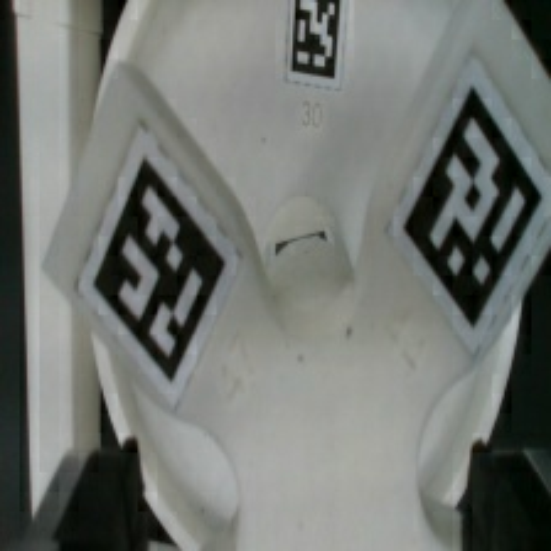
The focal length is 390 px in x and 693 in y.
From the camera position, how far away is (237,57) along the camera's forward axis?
17.8cm

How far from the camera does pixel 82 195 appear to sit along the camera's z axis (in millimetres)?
78

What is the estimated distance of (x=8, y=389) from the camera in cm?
20.6

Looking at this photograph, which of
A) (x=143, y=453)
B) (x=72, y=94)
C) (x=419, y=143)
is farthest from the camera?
(x=143, y=453)

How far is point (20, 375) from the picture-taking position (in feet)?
0.673

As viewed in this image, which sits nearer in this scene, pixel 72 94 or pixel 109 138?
pixel 109 138

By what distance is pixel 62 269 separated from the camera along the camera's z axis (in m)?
0.080

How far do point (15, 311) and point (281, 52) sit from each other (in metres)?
0.154

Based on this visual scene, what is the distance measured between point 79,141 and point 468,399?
0.652 ft

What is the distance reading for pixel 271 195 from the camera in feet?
0.616

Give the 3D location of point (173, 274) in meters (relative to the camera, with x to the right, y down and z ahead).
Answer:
(-0.022, 0.000, 0.081)

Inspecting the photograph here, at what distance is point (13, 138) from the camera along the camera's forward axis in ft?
0.611

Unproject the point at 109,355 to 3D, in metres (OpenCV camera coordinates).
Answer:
(-0.083, 0.023, 0.190)

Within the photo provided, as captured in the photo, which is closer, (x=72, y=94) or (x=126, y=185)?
(x=126, y=185)

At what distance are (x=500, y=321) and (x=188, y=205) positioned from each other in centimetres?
6.6

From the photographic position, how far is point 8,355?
0.203 metres

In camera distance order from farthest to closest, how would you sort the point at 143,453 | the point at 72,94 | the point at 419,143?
the point at 143,453 → the point at 72,94 → the point at 419,143

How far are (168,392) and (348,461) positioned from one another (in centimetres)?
3.9

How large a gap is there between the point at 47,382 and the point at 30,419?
1.4 centimetres

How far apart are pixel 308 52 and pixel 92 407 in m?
0.145

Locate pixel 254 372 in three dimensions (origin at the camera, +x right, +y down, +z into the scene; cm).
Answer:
(-0.5, 1.2, 8.4)

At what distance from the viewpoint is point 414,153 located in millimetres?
67

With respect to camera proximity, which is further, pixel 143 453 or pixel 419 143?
pixel 143 453
